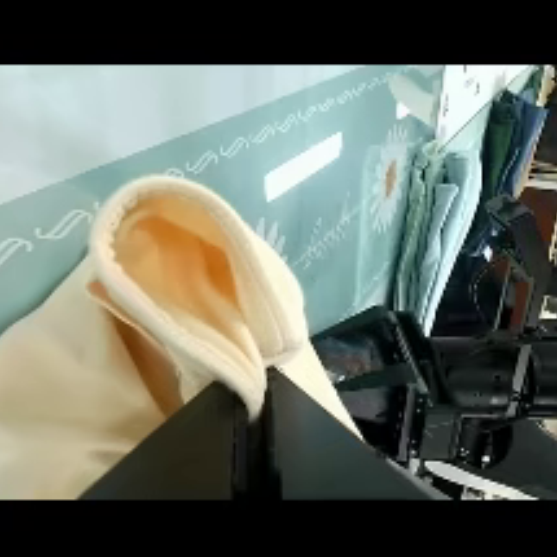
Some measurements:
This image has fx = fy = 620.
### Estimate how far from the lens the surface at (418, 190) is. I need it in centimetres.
80.7

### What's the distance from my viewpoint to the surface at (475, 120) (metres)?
1.145

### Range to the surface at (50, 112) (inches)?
9.6

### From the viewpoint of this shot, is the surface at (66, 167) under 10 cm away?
no

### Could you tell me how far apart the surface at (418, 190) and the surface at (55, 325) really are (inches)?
24.7

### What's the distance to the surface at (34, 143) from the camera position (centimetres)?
24.1

